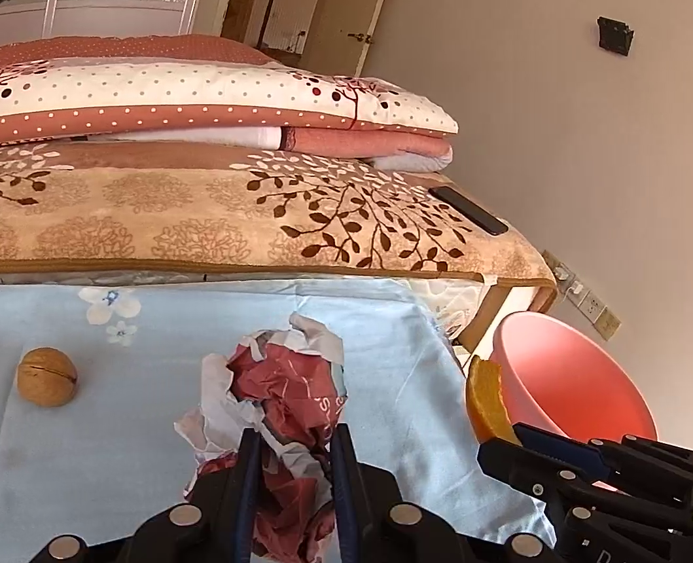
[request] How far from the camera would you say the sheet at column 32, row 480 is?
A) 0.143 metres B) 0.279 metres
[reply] A
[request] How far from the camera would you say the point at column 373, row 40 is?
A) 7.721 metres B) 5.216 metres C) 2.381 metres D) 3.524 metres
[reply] C
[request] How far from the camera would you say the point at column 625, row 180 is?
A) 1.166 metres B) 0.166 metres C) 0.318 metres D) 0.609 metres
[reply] A
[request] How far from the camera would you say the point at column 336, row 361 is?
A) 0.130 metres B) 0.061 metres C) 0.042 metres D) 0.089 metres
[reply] A
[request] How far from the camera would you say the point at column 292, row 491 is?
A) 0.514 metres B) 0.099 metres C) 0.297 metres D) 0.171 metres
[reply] B
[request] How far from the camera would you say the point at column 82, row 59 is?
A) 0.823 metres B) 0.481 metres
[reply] B
